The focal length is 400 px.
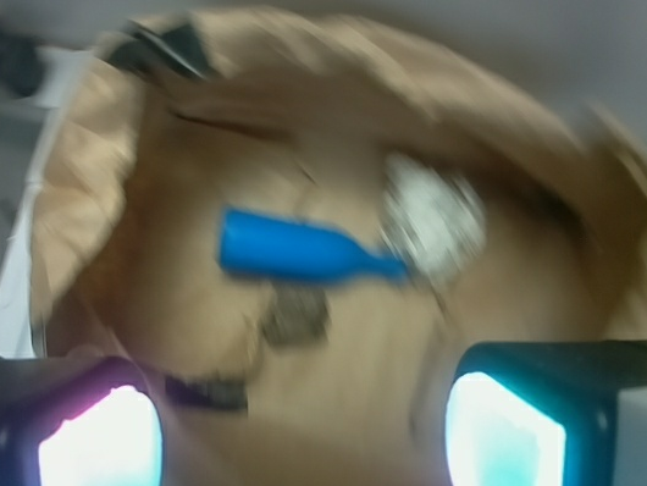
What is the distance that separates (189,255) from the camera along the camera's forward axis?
0.231 m

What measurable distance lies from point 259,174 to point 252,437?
15.3 cm

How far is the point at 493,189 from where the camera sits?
25.2 cm

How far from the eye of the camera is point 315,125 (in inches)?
9.53

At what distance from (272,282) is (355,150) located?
9.4cm

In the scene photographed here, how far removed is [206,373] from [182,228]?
85 mm

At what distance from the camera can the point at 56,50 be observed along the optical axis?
0.838 feet

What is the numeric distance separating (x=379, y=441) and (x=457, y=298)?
9.4 cm

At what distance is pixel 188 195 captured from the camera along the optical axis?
23.5 cm

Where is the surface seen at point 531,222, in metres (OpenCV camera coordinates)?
(0.127, -0.012, 0.252)

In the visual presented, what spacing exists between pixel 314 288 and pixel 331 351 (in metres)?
0.037

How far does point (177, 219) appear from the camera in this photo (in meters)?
0.233

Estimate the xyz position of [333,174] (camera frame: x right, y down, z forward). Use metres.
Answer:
(0.006, -0.042, 0.245)

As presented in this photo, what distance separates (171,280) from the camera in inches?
9.00

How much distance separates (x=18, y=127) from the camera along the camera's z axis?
24.8cm

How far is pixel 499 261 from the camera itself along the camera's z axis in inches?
9.76

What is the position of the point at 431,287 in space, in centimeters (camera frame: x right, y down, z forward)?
(6.3, 2.6, 24.2)

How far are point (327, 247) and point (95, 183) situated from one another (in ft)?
0.394
